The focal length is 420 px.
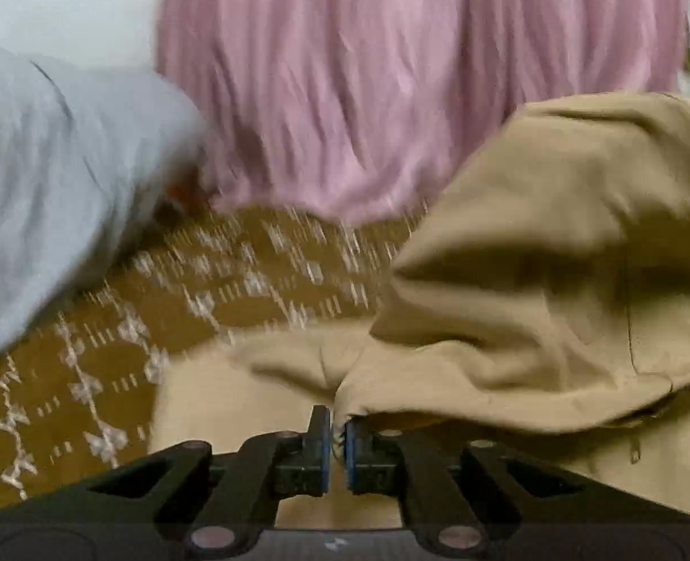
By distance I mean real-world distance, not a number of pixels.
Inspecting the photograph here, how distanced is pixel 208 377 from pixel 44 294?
0.30 m

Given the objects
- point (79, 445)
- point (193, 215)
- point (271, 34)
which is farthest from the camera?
point (271, 34)

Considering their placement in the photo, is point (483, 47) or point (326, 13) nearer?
point (326, 13)

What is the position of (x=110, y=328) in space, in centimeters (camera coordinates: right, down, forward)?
(-23.6, 4.5, 37.3)

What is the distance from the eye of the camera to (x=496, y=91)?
38.60 inches

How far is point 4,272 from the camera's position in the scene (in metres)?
0.35

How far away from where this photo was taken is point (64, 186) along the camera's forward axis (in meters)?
0.44

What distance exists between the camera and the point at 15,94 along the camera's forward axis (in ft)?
1.30

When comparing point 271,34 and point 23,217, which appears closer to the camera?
point 23,217

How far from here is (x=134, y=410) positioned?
26.5 centimetres

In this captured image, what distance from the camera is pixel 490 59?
3.110ft

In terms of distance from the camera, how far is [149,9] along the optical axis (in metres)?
0.92

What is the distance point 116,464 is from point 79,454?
32 mm

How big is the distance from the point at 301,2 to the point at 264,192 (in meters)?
0.49

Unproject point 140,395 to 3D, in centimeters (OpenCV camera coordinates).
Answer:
(-15.5, 8.5, 28.2)

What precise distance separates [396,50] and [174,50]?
1.923ft

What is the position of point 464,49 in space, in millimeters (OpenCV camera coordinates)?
(306, -600, 935)

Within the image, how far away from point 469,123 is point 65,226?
970mm

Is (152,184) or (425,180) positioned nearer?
(152,184)

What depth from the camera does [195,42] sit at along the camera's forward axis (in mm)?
913

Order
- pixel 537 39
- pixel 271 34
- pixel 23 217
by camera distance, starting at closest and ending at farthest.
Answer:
pixel 23 217, pixel 271 34, pixel 537 39

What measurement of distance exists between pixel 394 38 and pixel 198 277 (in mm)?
677

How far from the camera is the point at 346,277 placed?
49.6cm
